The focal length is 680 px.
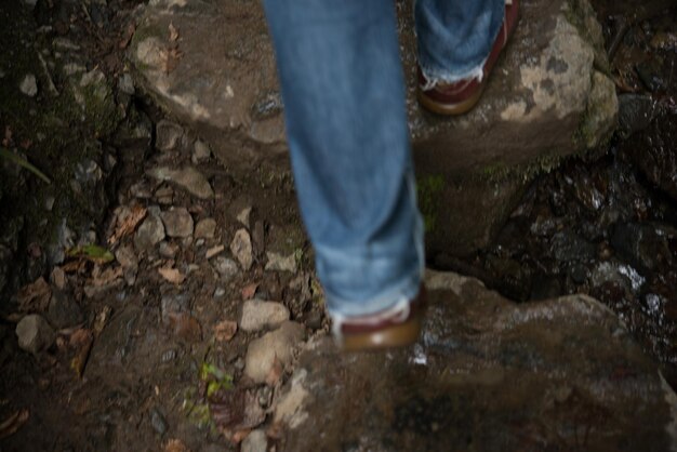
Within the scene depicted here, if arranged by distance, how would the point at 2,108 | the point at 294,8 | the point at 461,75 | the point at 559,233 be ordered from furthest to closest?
the point at 559,233 > the point at 2,108 > the point at 461,75 > the point at 294,8

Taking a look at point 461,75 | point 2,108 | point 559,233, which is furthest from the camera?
point 559,233

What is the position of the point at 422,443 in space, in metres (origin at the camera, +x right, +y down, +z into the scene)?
(0.24, 0.63, 1.95)

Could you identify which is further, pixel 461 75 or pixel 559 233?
pixel 559 233

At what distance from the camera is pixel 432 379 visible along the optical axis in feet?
6.81

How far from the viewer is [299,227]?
2.65 m

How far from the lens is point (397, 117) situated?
1.25 meters

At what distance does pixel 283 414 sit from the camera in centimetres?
209

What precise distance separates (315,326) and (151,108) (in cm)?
109

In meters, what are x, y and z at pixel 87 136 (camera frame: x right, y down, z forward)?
(-0.94, -0.33, 2.54)

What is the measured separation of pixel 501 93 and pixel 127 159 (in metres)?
1.45

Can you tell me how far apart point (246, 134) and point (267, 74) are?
0.80 feet

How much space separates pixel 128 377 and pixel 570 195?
193 centimetres

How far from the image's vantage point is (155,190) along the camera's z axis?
267 centimetres

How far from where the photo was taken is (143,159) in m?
2.70

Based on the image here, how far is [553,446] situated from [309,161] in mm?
1164

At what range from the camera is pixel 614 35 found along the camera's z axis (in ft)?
10.4

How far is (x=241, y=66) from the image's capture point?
7.94 ft

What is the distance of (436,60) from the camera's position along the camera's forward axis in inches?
76.4

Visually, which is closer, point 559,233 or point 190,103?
point 190,103

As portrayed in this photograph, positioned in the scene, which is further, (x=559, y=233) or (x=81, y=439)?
(x=559, y=233)

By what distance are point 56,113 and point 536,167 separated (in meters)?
1.78

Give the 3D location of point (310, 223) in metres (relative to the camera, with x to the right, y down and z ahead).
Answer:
(-0.05, -0.01, 1.34)
